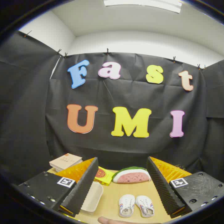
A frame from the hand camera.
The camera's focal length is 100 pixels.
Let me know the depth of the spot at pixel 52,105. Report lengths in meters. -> 0.930 m
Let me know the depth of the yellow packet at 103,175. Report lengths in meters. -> 0.573 m
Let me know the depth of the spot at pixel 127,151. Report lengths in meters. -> 0.822 m
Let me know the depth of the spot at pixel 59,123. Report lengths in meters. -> 0.928 m
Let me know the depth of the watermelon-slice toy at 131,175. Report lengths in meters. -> 0.503 m
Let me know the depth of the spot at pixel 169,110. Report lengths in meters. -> 0.821 m
